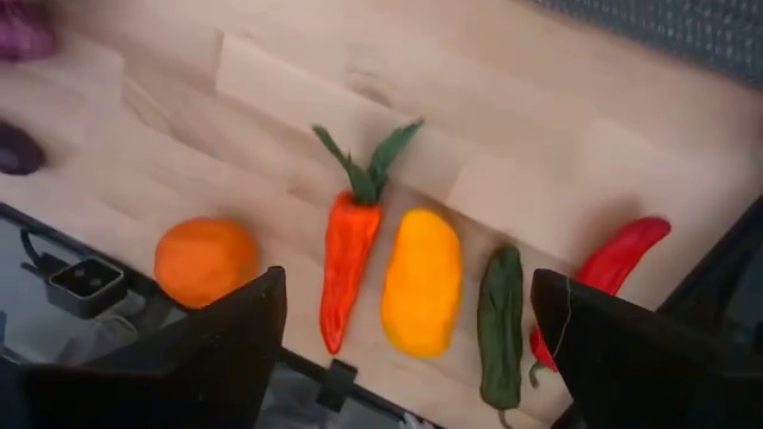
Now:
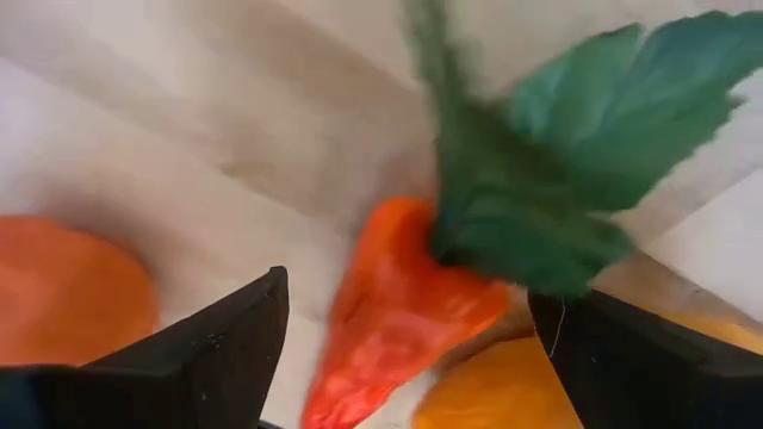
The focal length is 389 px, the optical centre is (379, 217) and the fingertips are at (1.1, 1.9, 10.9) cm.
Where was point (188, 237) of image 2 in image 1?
[272, 224]
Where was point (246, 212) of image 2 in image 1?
[296, 209]
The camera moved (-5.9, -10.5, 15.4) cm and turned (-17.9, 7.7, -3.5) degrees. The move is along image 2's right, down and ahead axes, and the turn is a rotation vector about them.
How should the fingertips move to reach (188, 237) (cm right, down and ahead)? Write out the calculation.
Same point in image 1: (272, 224)
Lens distortion: small
Without the rotation = (272, 224) rotated by (17.9, -7.7, 3.5) degrees = (210, 87)
Disparity in y = 87 - 237 = -150 px
Pixels from centre = 87 - 217 = -130 px
Depth = (focal length × move down - pixels from centre × move ahead) / disparity = (389 × (-10.5) - (-130) × 15.4) / (-150) = (-4084.5 - (-2002)) / (-150) = -2082.5 / (-150) = 13.9 cm
Right of the camera = (x - centre x) × depth / focal length = (188 - 379) × 13.9 / 389 = -6.8 cm
Down from the camera = (y - centre y) × depth / focal length = (237 - 217) × 13.9 / 389 = 0.7 cm
Offset = (right, down, depth) - fingertips = (-6.8, 0.7, 13.9) - (1.1, 1.9, 10.9) = (-7.9, -1.2, 3.0) cm
Between the fingers? no
